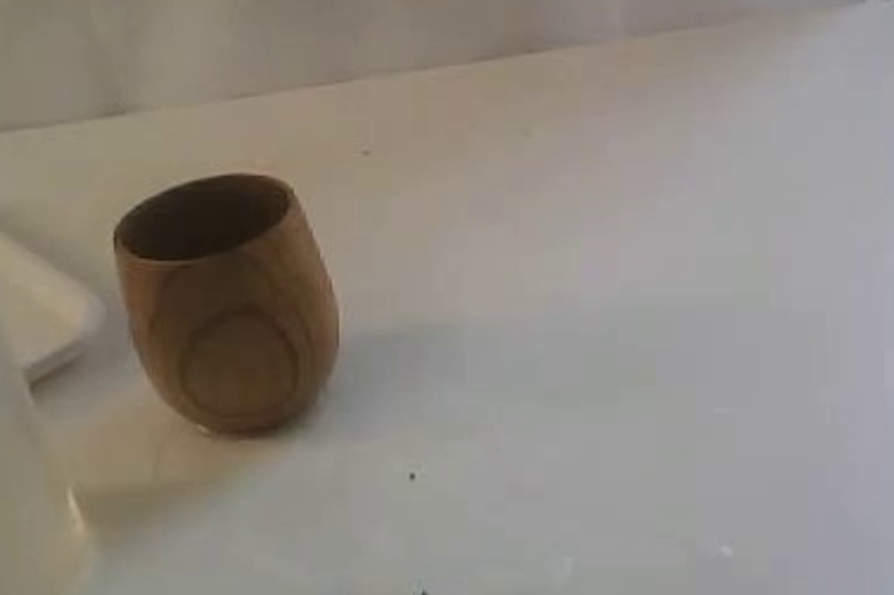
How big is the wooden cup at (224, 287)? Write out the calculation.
Actual size ≈ 10.1 cm
Edges: (192, 184), (267, 426)
Size in pixels = √((267 − 192)² + (426 − 184)²) = 253 px
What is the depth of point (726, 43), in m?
0.724
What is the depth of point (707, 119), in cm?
63.7
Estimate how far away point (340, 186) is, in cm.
66.0
